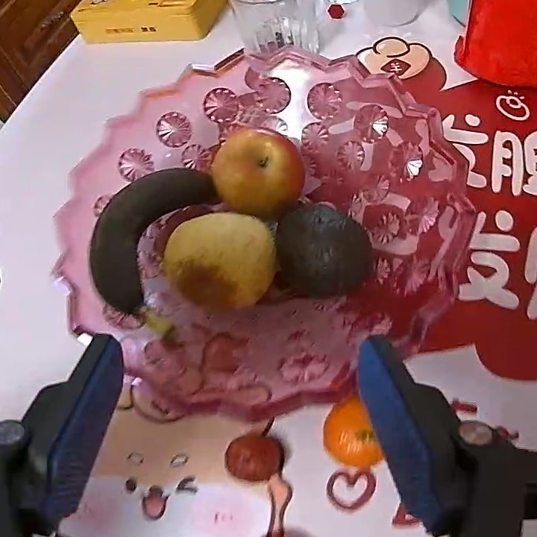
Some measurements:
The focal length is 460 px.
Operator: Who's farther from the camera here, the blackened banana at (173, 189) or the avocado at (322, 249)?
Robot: the blackened banana
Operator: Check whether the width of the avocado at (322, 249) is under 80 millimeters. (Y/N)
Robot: Y
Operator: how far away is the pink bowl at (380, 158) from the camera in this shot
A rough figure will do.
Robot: 320 millimeters
